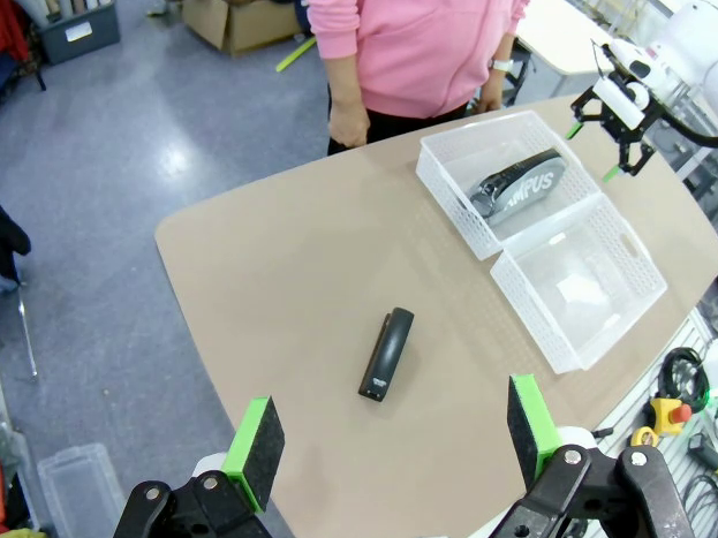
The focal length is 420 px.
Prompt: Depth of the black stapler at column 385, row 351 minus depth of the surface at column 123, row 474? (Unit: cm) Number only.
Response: -61.6

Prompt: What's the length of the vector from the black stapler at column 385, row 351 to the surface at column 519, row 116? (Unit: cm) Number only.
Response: 52.9

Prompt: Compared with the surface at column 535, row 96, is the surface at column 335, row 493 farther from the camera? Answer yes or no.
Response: No

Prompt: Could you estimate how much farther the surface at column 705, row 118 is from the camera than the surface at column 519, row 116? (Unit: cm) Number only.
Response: 165.9

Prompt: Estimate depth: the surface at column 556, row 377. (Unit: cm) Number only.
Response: 57.7

